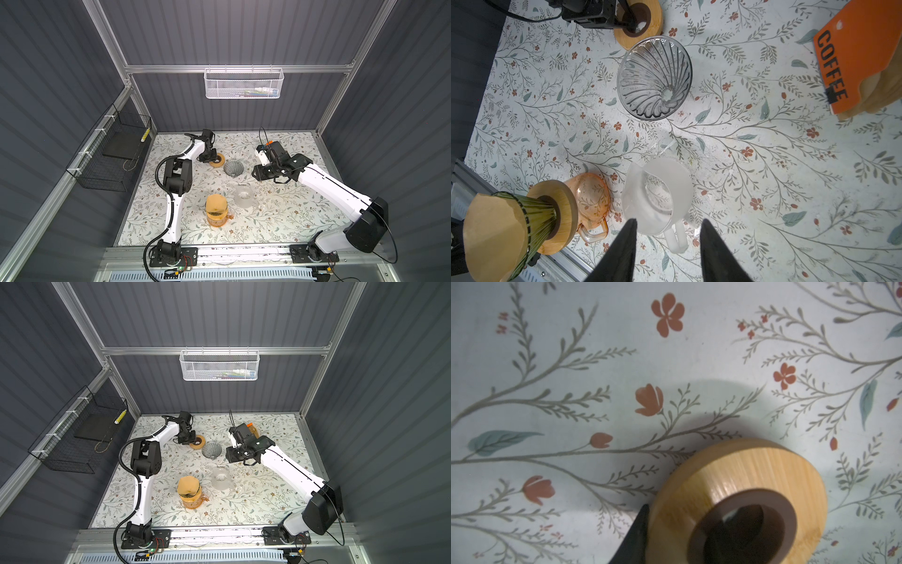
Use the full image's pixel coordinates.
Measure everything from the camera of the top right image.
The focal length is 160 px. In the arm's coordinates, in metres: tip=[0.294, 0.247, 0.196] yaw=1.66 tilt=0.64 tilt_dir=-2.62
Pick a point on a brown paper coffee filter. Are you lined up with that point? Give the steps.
Brown paper coffee filter: at (492, 234)
Where the gripper would land if lowered straight down: (699, 180)
Error right in the picture ≈ -0.180 m
Error up in the picture ≈ -0.031 m
Picture right, in the arm's axes = (cos(yaw), sin(yaw)) = (cos(1.66), sin(1.66)) = (-0.089, 0.996)
Picture up, in the arm's axes = (-sin(yaw), cos(yaw)) = (-0.996, -0.089)
Move = error right × picture right + error up × picture up = -0.180 × (-0.089, 0.996) + (-0.031) × (-0.996, -0.089) = (0.047, -0.177) m
Target = tip + move = (0.294, 0.247) + (0.047, -0.177) = (0.341, 0.070) m
Length of the move = √(0.047² + (-0.177)²) = 0.183 m
Lined up (within 0.02 m)? 0.183 ≥ 0.02, so no
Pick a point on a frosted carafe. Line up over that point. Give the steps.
Frosted carafe: at (657, 195)
Where the gripper would land if lowered straight down: (699, 180)
Error right in the picture ≈ -0.074 m
Error up in the picture ≈ -0.029 m
Picture right, in the arm's axes = (cos(yaw), sin(yaw)) = (cos(1.66), sin(1.66)) = (-0.089, 0.996)
Picture up, in the arm's axes = (-sin(yaw), cos(yaw)) = (-0.996, -0.089)
Move = error right × picture right + error up × picture up = -0.074 × (-0.089, 0.996) + (-0.029) × (-0.996, -0.089) = (0.035, -0.071) m
Target = tip + move = (0.294, 0.247) + (0.035, -0.071) = (0.329, 0.176) m
Length of the move = √(0.035² + (-0.071)²) = 0.079 m
Lined up already (within 0.02 m)? 0.079 ≥ 0.02, so no
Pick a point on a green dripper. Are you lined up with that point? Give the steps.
Green dripper: at (536, 214)
Where the gripper would land if lowered straight down: (699, 180)
Error right in the picture ≈ -0.182 m
Error up in the picture ≈ -0.028 m
Picture right, in the arm's axes = (cos(yaw), sin(yaw)) = (cos(1.66), sin(1.66)) = (-0.089, 0.996)
Picture up, in the arm's axes = (-sin(yaw), cos(yaw)) = (-0.996, -0.089)
Move = error right × picture right + error up × picture up = -0.182 × (-0.089, 0.996) + (-0.028) × (-0.996, -0.089) = (0.044, -0.179) m
Target = tip + move = (0.294, 0.247) + (0.044, -0.179) = (0.338, 0.068) m
Length of the move = √(0.044² + (-0.179)²) = 0.184 m
Lined up (within 0.02 m)? 0.184 ≥ 0.02, so no
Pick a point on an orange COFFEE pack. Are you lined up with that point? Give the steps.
Orange COFFEE pack: at (853, 61)
Where the gripper would land if lowered straight down: (699, 180)
Error right in the picture ≈ 0.184 m
Error up in the picture ≈ 0.140 m
Picture right, in the arm's axes = (cos(yaw), sin(yaw)) = (cos(1.66), sin(1.66)) = (-0.089, 0.996)
Picture up, in the arm's axes = (-sin(yaw), cos(yaw)) = (-0.996, -0.089)
Move = error right × picture right + error up × picture up = 0.184 × (-0.089, 0.996) + 0.140 × (-0.996, -0.089) = (-0.156, 0.171) m
Target = tip + move = (0.294, 0.247) + (-0.156, 0.171) = (0.138, 0.418) m
Length of the move = √((-0.156)² + 0.171²) = 0.231 m
Lined up (within 0.02 m)? 0.231 ≥ 0.02, so no
